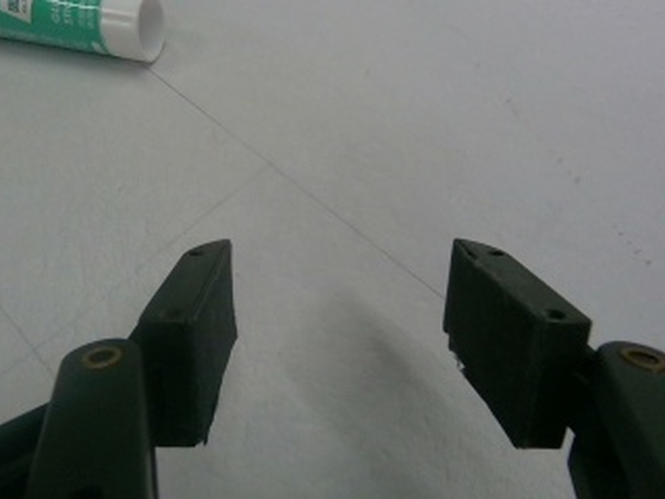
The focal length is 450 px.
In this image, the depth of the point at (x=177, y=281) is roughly 0.08 m.
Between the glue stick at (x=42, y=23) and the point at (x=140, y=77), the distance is 0.04 m.
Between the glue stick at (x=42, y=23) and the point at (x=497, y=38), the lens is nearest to the glue stick at (x=42, y=23).
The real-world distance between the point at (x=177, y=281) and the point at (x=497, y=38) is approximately 0.18 m.
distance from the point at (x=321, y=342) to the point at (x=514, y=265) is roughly 0.06 m
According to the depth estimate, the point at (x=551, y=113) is 0.18 m from the camera.
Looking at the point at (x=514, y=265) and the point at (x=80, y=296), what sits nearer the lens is the point at (x=514, y=265).
